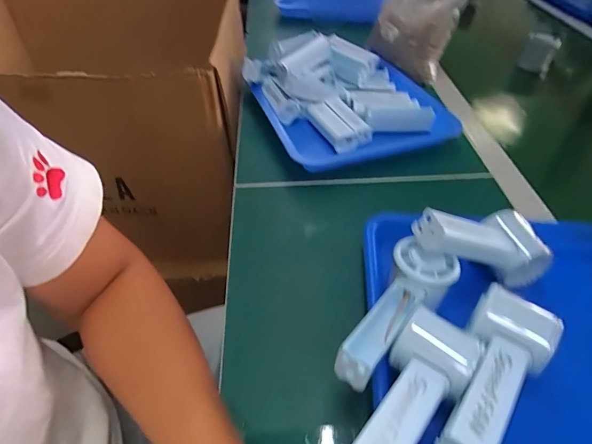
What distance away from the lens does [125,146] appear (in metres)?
0.635

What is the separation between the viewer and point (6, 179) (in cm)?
24.0

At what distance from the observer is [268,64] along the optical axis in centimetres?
66.8

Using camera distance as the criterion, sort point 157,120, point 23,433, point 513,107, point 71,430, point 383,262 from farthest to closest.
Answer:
point 513,107 > point 157,120 > point 383,262 > point 71,430 > point 23,433

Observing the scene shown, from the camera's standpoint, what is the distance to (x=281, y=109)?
624mm

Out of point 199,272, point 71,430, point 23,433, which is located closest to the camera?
point 23,433

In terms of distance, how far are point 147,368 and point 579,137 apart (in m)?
1.194

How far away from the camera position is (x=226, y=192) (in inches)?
24.70

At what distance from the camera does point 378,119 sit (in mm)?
598

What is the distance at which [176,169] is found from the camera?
24.97 inches

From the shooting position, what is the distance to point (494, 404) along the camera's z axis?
0.273m

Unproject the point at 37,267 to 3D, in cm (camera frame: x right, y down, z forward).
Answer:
(-18.4, 3.2, 27.9)

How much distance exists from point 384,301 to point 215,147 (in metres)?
0.366

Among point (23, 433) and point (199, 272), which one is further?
point (199, 272)

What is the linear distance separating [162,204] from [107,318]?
1.290 feet

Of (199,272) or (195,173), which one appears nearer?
(195,173)

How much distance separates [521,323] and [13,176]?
0.386 m

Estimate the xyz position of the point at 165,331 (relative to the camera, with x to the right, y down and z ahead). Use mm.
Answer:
(-106, 89, 319)

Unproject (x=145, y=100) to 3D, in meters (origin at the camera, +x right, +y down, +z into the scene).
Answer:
(-0.221, -0.179, 0.577)

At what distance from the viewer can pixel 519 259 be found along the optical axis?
36.6 centimetres

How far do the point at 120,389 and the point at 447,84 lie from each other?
69.8 cm

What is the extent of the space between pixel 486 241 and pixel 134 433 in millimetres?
419

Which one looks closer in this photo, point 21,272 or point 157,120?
point 21,272
